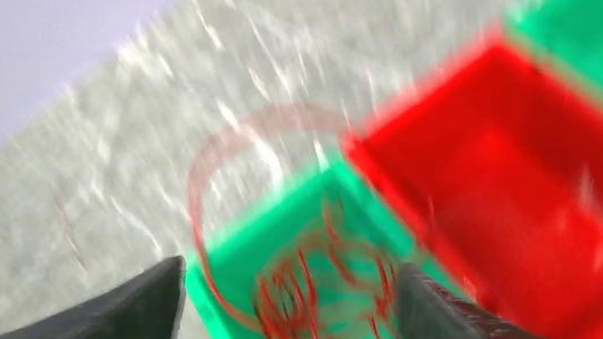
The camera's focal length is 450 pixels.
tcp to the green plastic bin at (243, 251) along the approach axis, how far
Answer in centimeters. Roughly 7.3 centimeters.
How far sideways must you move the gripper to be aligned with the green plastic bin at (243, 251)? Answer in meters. Estimate: 0.033 meters to the left.
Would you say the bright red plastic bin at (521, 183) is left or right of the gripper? I'm going with right.
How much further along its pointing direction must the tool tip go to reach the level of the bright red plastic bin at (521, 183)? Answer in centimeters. Around 13.1 centimeters forward.
